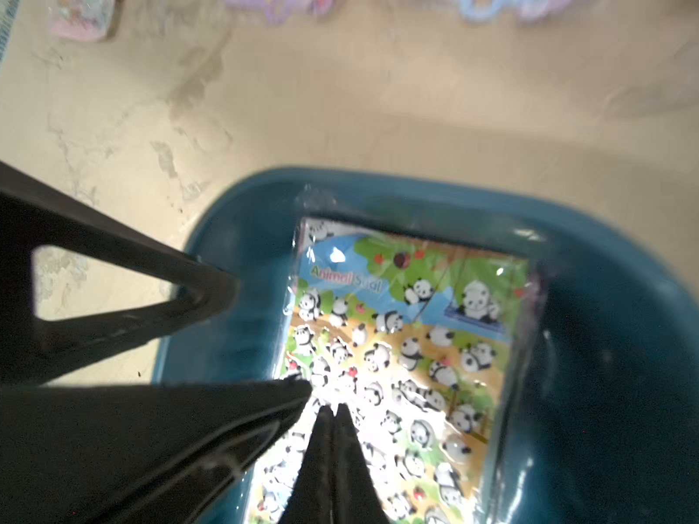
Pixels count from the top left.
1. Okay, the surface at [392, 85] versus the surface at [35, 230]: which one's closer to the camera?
The surface at [35, 230], I think.
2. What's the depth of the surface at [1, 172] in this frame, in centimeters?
I'd estimate 7.0 cm.
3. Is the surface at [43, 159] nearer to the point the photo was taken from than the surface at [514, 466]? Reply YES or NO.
NO
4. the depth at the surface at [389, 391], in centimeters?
Around 13.5 cm.
